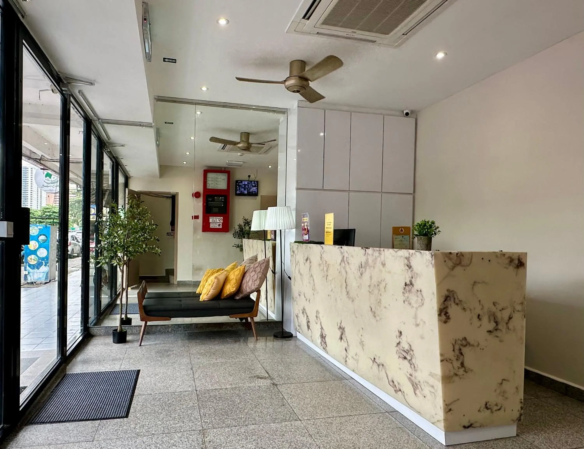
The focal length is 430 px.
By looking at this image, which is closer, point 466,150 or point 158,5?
point 158,5

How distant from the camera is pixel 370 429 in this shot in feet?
8.93

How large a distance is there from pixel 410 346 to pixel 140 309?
10.0ft

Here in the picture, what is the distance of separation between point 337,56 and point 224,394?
9.99 ft

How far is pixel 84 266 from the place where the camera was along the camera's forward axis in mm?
4977

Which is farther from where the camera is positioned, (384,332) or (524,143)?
(524,143)

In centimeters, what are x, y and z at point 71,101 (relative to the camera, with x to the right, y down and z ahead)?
(-209, -117, 404)

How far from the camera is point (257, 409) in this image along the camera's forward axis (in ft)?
9.90

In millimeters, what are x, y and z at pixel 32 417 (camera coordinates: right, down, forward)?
(-1696, 1261, 2781)

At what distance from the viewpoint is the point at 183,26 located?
3.36 metres

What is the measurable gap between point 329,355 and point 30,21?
3.53 m

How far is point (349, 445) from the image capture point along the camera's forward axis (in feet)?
8.21

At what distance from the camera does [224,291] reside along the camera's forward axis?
16.6ft

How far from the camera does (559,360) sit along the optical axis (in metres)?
3.55

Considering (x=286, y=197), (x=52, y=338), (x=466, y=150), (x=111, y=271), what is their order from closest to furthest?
(x=52, y=338)
(x=466, y=150)
(x=286, y=197)
(x=111, y=271)

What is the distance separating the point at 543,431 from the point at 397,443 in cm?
103

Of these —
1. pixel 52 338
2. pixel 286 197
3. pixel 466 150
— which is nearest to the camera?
pixel 52 338

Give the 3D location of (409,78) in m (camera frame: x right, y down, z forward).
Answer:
(1.20, -1.50, 4.36)

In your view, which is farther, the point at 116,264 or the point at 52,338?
the point at 116,264

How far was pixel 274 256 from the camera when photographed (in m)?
5.48

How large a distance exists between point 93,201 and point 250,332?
8.57ft

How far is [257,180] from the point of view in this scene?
558 centimetres

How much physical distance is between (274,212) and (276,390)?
2152mm
